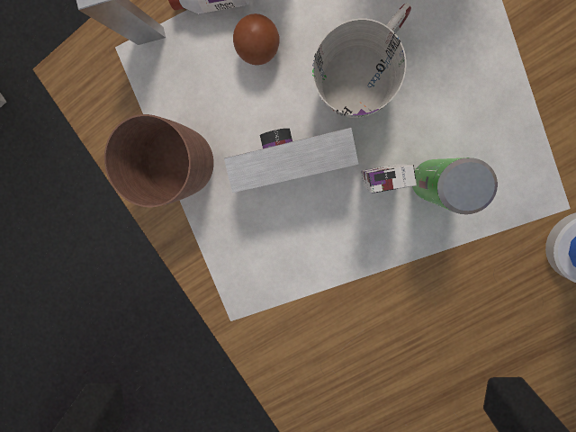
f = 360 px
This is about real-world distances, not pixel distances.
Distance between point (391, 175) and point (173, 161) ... 12 inches
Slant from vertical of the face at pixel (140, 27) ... 0 degrees
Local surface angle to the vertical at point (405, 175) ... 90 degrees
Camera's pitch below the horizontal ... 79 degrees
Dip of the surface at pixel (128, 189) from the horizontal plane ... 89 degrees
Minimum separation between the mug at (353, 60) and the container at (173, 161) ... 6 inches
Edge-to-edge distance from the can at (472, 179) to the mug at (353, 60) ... 3 inches
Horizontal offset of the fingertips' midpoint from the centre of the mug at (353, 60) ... 7 inches
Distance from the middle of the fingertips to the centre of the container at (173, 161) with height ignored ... 9 inches
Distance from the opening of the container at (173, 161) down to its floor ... 3 inches
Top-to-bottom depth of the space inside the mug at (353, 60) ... 3 inches
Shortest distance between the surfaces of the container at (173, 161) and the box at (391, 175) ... 8 inches
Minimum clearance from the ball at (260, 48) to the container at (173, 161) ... 4 inches
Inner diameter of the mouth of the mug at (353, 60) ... 4 inches
